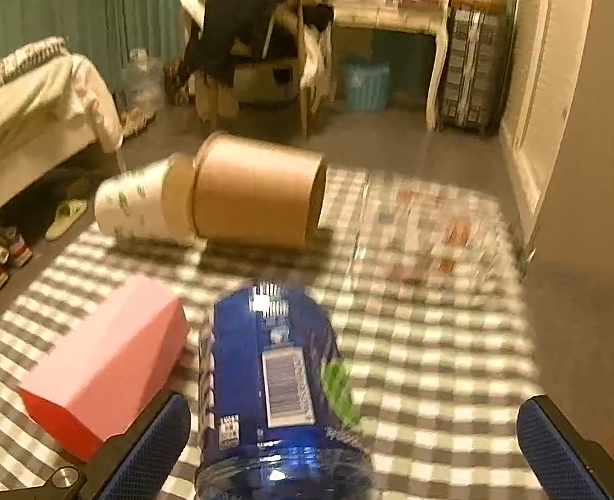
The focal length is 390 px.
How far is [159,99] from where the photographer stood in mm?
2491

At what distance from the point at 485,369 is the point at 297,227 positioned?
0.157 metres

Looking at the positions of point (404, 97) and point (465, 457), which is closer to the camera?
point (465, 457)

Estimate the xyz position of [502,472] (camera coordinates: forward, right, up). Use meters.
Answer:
(0.152, 0.093, -0.108)

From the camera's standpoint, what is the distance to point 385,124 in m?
2.116

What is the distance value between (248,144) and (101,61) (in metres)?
3.568

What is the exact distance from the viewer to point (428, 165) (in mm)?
1687

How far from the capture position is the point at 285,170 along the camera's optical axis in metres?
0.273

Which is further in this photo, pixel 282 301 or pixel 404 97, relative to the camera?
pixel 404 97

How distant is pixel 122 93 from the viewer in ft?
8.074

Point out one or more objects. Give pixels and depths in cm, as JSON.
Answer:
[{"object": "blue plastic cup", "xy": [280, 428], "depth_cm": 11.9}, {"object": "pink cup", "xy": [108, 364], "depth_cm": 15.6}]

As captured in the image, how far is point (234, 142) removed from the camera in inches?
11.42

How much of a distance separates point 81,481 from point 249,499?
61 mm

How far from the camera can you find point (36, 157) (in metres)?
1.133

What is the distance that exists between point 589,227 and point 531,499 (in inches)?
46.01

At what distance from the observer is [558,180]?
0.960 metres

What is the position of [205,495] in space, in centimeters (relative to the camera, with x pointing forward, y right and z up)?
(11.2, -3.7, -8.1)

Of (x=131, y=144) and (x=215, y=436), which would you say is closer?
(x=215, y=436)
